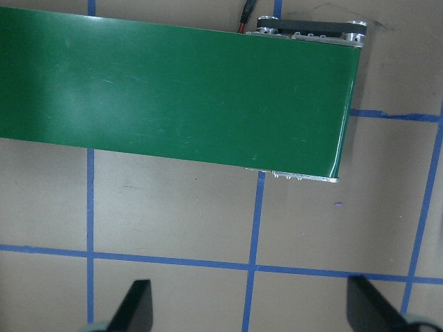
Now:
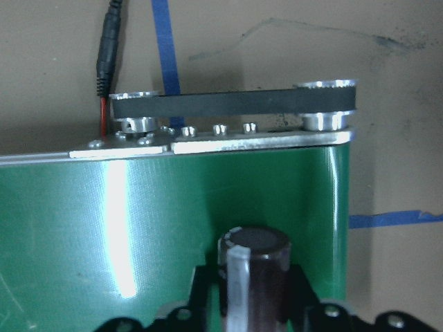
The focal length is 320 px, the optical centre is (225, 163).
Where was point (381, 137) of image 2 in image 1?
[369, 70]
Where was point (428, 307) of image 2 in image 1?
[378, 167]
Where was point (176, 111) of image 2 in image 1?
[291, 26]
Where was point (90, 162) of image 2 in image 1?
[257, 36]
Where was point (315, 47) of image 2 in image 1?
[346, 20]
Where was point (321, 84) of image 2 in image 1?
[354, 22]
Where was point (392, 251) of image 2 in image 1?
[365, 131]
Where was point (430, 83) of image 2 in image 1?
[395, 47]
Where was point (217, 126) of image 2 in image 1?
[309, 33]
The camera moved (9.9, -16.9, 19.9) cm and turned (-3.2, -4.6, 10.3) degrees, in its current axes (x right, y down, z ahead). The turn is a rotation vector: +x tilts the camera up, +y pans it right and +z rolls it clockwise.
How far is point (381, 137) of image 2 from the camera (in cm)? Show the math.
Same point in image 1: (369, 70)
Lens distortion: small
Without the rotation = (369, 70) rotated by (3.2, 4.6, -10.3) degrees = (382, 18)
Shift in y = 18 − 137 = -119 px
Pixels from centre = 18 − 163 = -145 px
Depth = (focal length × move down − pixels from centre × move ahead) / shift = (320 × (-16.9) − (-145) × 19.9) / (-119) = (-5408 − (-2885.5)) / (-119) = -2522.5 / (-119) = 21.2 cm
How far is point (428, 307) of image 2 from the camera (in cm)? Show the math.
Same point in image 1: (378, 167)
Lens distortion: small
Without the rotation = (378, 167) rotated by (3.2, 4.6, -10.3) degrees = (408, 118)
Shift in y = 118 − 307 = -189 px
Pixels from centre = 118 − 163 = -45 px
Depth = (focal length × move down − pixels from centre × move ahead) / shift = (320 × (-16.9) − (-45) × 19.9) / (-189) = (-5408 − (-895.5)) / (-189) = -4512.5 / (-189) = 23.9 cm
